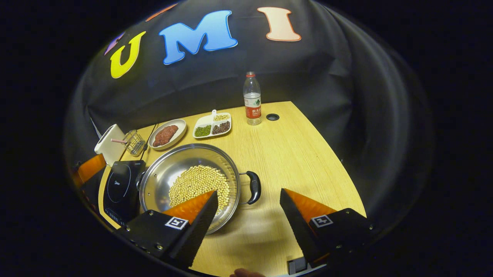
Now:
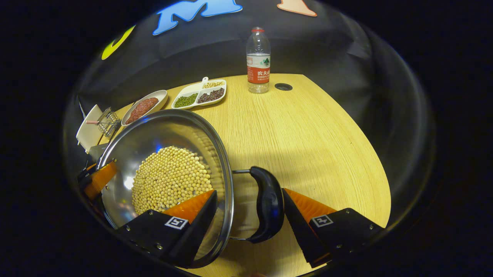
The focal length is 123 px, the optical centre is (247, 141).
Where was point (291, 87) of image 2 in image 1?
[278, 117]
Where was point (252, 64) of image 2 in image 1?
[248, 105]
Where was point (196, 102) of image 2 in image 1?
[211, 133]
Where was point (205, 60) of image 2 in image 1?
[212, 95]
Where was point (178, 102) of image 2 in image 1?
[197, 131]
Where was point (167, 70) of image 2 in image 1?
[181, 101]
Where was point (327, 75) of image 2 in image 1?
[311, 99]
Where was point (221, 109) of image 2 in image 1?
[229, 138]
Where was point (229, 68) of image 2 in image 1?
[231, 101]
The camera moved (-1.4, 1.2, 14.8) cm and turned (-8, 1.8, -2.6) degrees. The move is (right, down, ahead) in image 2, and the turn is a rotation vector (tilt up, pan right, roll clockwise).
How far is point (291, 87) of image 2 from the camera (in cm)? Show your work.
Same point in image 1: (278, 117)
Lens distortion: too large to triangulate
Depth by eye ≈ 33.1 cm
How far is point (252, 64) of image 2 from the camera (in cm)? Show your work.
Same point in image 1: (248, 105)
Lens distortion: too large to triangulate
Depth by eye ≈ 24.8 cm
